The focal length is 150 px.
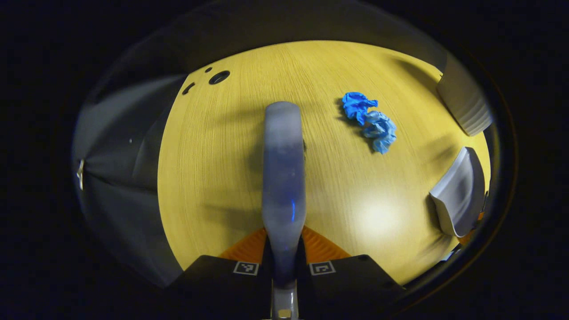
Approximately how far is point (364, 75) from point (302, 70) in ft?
0.380

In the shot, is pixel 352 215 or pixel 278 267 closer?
pixel 278 267

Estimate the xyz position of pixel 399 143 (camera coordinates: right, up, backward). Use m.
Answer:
(0.161, 0.029, -0.148)

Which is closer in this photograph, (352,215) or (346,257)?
(346,257)

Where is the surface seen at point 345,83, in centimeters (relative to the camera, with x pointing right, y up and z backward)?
(10.1, 14.6, -18.3)

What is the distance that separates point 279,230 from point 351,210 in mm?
97

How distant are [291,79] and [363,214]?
0.812ft

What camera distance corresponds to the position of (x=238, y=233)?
0.156 metres

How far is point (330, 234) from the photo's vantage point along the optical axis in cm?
14.1

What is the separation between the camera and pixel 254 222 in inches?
6.19

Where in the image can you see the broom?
[283, 164]

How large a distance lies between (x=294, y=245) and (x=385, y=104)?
0.244 m

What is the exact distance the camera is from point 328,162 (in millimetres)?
160

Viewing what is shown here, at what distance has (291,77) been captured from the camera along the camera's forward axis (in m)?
0.200

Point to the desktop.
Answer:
[222,169]

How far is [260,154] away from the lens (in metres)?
0.176

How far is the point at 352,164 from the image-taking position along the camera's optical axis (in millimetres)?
155

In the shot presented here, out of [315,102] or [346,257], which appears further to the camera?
[315,102]

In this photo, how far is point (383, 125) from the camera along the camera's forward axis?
13.6cm
